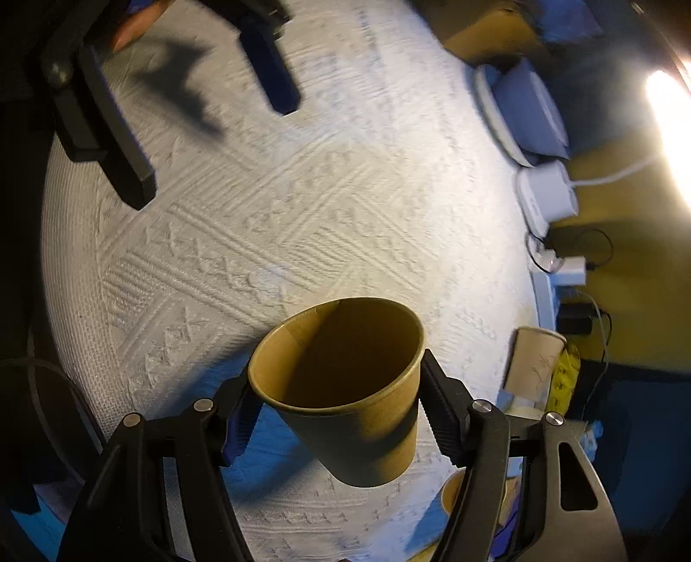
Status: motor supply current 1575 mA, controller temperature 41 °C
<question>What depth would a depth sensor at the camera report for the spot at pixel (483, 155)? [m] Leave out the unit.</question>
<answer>0.257</answer>
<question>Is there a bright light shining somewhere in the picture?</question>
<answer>Yes, at the upper right.</answer>
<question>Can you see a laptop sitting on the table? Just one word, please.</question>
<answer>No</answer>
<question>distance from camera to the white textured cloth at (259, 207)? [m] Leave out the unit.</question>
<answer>0.135</answer>
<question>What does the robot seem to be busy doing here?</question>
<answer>Picking up or moving a paper cup.</answer>
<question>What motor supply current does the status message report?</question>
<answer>1575 mA</answer>
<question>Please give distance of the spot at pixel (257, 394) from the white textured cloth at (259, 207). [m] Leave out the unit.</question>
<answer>0.095</answer>
